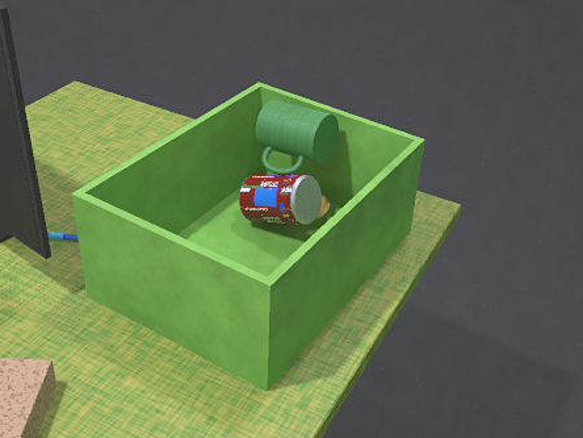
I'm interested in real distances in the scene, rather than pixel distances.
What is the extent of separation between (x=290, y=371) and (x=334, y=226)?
0.631 feet

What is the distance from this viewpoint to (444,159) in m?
2.80

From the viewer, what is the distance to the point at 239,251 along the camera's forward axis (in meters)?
1.16

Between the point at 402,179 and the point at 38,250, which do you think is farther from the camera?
the point at 402,179

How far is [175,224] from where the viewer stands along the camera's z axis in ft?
3.84

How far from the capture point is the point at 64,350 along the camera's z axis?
99.0 cm

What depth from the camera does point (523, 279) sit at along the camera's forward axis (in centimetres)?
225.9

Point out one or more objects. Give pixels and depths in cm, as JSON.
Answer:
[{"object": "can", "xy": [280, 199], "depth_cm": 112.2}, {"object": "mug", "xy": [296, 134], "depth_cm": 112.5}]

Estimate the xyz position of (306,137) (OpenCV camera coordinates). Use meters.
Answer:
(0.022, -0.119, 1.117)

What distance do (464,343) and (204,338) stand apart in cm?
122.8

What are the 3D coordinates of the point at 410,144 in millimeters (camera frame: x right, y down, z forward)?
(176, -111, 1123)

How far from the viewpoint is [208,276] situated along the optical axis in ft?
2.95

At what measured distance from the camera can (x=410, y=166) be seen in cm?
110.5

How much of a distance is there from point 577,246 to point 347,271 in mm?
1601

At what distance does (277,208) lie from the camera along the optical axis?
1.13m

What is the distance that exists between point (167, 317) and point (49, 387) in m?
0.16
